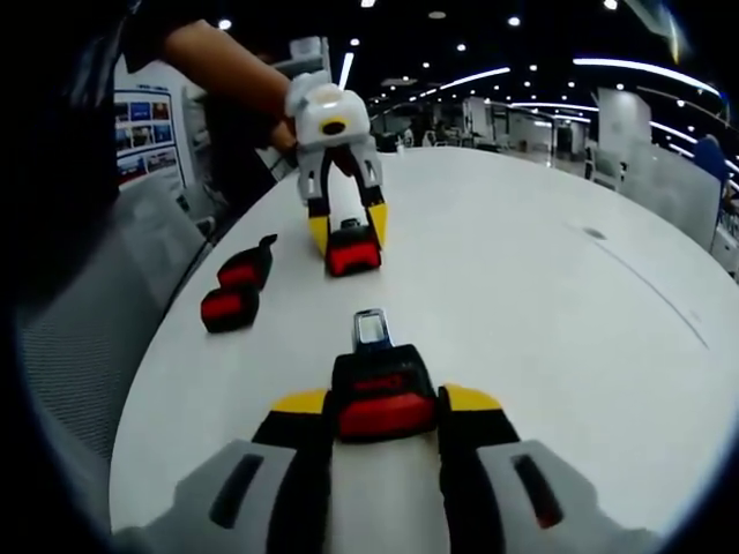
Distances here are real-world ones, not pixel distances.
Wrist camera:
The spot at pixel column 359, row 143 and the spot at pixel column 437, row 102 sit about 247.0 inches from each other.
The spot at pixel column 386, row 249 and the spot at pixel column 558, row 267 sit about 7.7 inches from each other.
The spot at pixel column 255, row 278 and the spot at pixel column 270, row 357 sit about 3.8 inches from each other.
